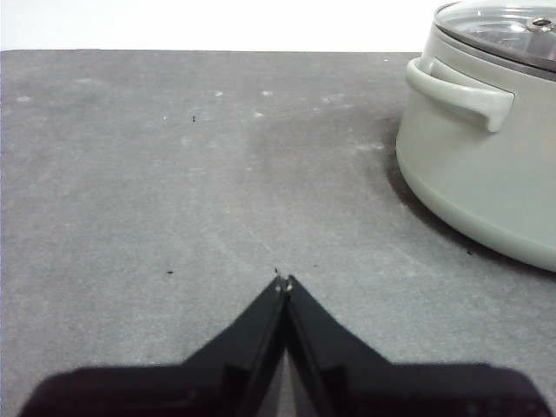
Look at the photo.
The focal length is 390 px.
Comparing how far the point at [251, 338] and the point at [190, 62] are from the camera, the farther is the point at [190, 62].
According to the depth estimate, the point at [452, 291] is 26.8cm from the camera.
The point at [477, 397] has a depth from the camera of 5.2cm.
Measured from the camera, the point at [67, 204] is 32.4cm away.
